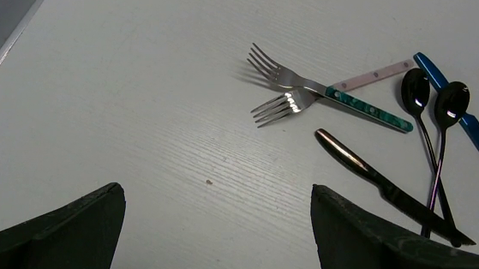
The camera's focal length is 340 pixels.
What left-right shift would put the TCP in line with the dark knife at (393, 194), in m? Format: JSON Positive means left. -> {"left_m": -0.188}
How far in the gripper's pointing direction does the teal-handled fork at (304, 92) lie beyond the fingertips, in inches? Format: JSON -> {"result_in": 8.4}
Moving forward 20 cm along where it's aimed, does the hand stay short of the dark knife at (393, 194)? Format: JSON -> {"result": false}
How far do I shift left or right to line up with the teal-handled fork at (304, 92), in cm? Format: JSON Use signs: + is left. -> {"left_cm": -9.0}
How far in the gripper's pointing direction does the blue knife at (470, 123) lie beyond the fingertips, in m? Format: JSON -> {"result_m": 0.204}
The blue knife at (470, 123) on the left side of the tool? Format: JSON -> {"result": false}
